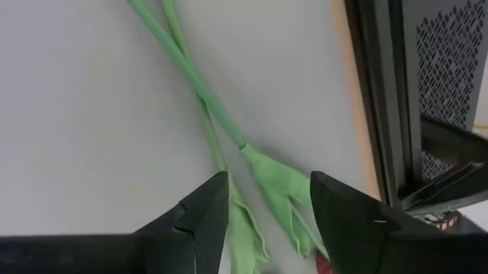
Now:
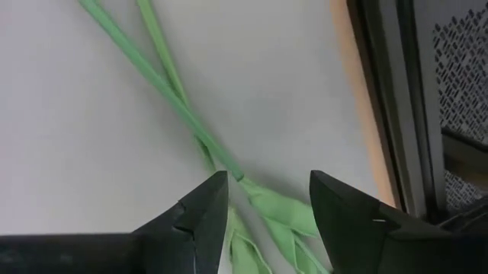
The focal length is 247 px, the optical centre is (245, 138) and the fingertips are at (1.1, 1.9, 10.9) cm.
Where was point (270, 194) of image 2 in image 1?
[269, 161]
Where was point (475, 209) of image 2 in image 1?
[446, 178]
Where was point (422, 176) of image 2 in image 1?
[403, 153]
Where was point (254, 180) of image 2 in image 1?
[255, 148]
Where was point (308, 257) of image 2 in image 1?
[302, 225]
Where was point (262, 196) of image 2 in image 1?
[262, 164]
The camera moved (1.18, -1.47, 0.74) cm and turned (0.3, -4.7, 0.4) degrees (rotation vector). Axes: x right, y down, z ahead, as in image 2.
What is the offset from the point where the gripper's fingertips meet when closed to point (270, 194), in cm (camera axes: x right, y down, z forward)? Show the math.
In image 1: (269, 161)
Lens distortion: small
Corrected for the turn = (269, 161) rotated by (-0.3, 4.7, -0.4) degrees = (290, 162)
Shift in y = 162 - 194 = -32 px
Pixels from centre = 162 - 138 = 24 px
Depth = (focal length × move down - pixels from centre × move ahead) / shift = (247 × (-1.47) - 24 × 0.74) / (-32) = (-363.09 - 17.76) / (-32) = -380.85 / (-32) = 11.9 cm
Right of the camera = (x - centre x) × depth / focal length = (270 - 245) × 11.9 / 247 = 1.2 cm
Down from the camera = (y - centre y) × depth / focal length = (194 - 138) × 11.9 / 247 = 2.7 cm
Offset = (right, down, depth) - fingertips = (1.2, 2.7, 11.9) - (1.1, 1.9, 10.9) = (0.1, 0.8, 1.0) cm
Would the fingertips close on that exact spot? maybe
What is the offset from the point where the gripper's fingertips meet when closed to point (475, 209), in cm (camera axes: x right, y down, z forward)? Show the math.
In image 1: (446, 178)
Lens distortion: small
Corrected for the turn = (446, 178) rotated by (-0.3, 4.7, -0.4) degrees = (483, 181)
Shift in y = 181 - 209 = -28 px
Pixels from centre = 181 - 138 = 43 px
Depth = (focal length × move down - pixels from centre × move ahead) / shift = (247 × (-1.47) - 43 × 0.74) / (-28) = (-363.09 - 31.82) / (-28) = -394.91 / (-28) = 14.1 cm
Right of the camera ≈ 13.3 cm
Down from the camera ≈ 4.1 cm
Offset = (right, down, depth) - fingertips = (13.3, 4.1, 14.1) - (1.1, 1.9, 10.9) = (12.2, 2.2, 3.2) cm
Would the fingertips close on that exact spot? no
